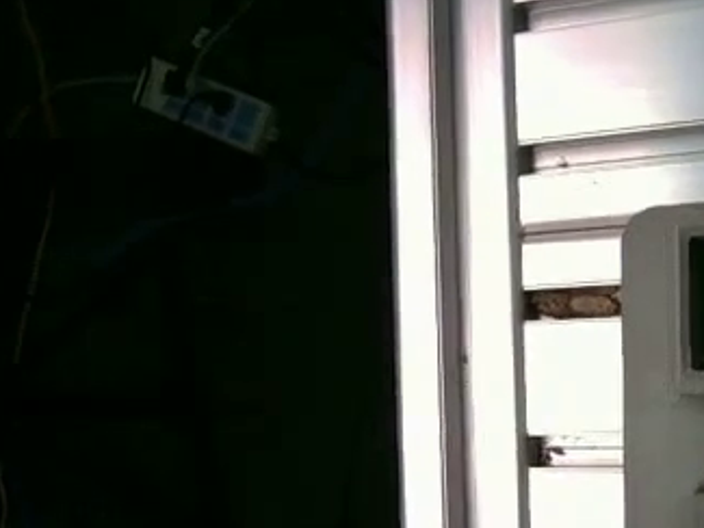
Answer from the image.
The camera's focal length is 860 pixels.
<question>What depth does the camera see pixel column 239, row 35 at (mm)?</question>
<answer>1310</answer>
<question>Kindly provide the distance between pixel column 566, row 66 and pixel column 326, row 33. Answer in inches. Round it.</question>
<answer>42</answer>
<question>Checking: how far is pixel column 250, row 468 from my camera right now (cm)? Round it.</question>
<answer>119</answer>
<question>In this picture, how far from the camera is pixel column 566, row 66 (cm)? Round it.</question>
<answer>22</answer>
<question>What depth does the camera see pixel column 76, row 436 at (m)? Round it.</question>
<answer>1.31</answer>
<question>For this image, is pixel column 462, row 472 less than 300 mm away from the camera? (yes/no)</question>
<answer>Yes.</answer>
